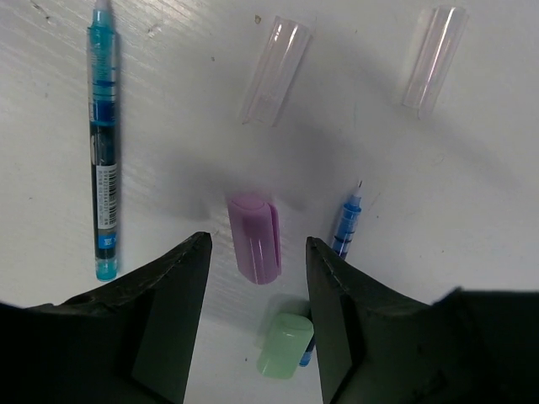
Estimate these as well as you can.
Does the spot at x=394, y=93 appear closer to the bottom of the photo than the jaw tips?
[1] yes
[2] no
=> [2]
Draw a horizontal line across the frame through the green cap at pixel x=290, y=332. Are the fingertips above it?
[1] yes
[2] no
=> [1]
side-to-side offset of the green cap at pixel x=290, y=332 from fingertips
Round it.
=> Right 2 cm
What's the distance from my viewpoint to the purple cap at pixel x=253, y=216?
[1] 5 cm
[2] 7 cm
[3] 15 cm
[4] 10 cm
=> [3]
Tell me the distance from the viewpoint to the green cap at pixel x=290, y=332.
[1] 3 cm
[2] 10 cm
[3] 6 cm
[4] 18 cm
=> [4]
